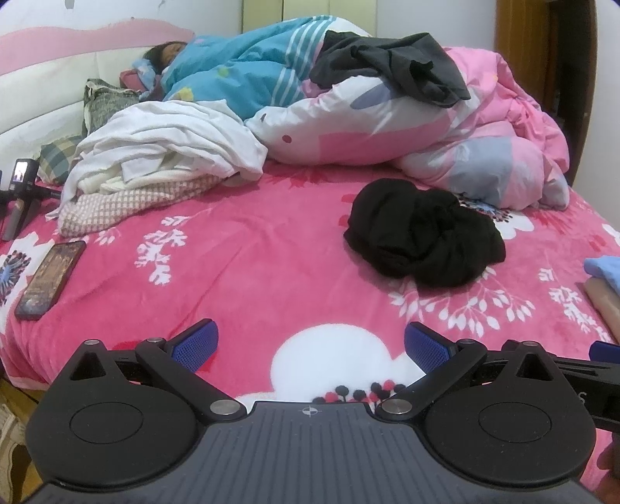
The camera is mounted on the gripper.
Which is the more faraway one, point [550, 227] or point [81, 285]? point [550, 227]
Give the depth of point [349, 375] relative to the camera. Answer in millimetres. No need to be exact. around 222 mm
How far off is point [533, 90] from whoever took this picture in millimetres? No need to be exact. around 1584 mm
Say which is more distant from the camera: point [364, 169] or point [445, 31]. point [445, 31]
